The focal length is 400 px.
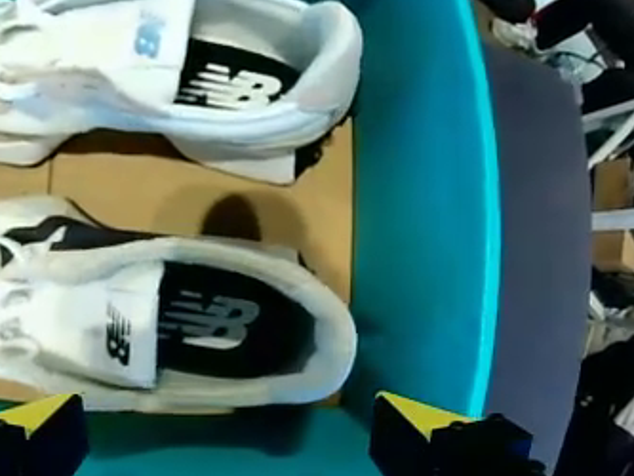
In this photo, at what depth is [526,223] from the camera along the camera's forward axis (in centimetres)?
34.9

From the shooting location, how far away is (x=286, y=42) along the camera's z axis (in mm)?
208

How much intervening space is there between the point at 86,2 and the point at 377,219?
8.16 inches

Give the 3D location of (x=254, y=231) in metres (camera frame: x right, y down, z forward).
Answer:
(-0.041, -0.004, 0.259)

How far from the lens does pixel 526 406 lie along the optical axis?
0.349 metres

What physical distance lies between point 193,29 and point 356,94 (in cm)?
12.5

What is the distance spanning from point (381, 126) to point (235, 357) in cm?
16.3

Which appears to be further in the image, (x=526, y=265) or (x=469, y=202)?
(x=526, y=265)

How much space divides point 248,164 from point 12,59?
15.1cm

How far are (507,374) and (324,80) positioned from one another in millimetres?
318

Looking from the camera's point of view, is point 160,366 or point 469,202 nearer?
point 469,202

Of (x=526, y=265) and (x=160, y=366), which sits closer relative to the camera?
(x=160, y=366)

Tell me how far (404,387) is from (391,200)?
0.346ft

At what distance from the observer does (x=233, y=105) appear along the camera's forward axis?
8.42 inches

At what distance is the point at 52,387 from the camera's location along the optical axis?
13.6 cm

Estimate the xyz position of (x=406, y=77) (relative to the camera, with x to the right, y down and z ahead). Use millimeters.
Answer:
(54, -91, 214)

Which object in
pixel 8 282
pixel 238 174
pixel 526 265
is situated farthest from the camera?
pixel 526 265

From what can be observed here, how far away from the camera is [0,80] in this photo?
0.128 meters

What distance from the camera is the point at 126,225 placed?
0.766ft

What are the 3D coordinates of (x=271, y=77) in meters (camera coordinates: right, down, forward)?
(-0.024, -0.095, 0.222)

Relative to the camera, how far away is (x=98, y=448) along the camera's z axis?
173mm

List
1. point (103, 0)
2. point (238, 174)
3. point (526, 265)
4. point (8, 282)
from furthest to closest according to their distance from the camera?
point (526, 265) > point (238, 174) > point (103, 0) > point (8, 282)

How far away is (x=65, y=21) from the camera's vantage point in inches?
5.89
